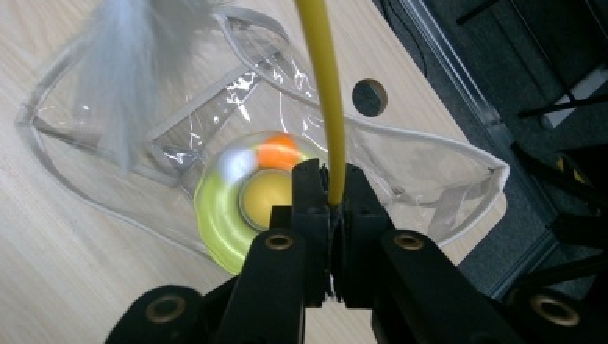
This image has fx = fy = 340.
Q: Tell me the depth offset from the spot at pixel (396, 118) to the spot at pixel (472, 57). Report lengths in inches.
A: Around 30.9 inches.
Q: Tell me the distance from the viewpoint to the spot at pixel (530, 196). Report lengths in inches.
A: Around 50.1 inches.
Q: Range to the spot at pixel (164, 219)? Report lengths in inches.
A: Around 14.4 inches.
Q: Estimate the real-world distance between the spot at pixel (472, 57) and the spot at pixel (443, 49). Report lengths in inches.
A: Around 5.0 inches.
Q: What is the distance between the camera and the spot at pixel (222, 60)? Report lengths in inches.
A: Around 15.3 inches.
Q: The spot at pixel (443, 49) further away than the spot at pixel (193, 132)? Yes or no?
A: Yes.
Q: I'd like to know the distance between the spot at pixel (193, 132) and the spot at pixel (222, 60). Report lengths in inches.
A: Around 3.6 inches.
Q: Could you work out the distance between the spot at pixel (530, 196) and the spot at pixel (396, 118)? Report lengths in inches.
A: Around 43.5 inches.
